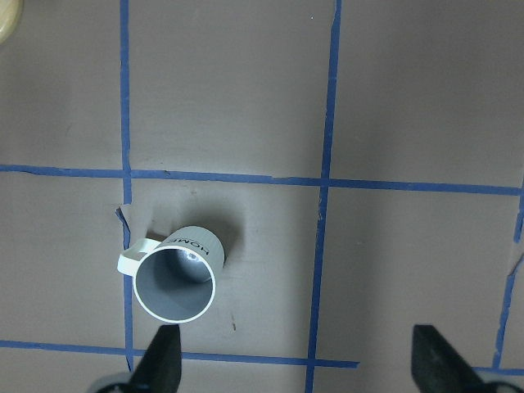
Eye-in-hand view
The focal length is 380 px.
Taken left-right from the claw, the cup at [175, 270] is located 12.6cm left.
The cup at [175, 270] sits 47.8cm from the camera.
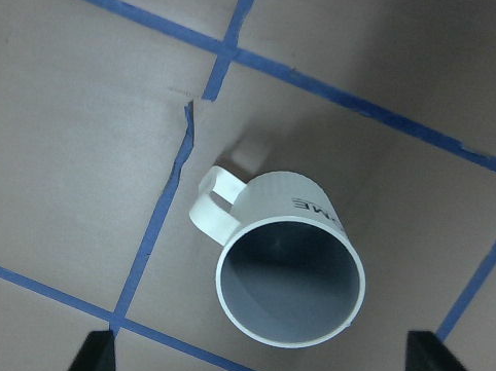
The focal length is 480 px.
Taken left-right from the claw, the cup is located 3.7cm right.
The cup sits 34.9cm from the camera.
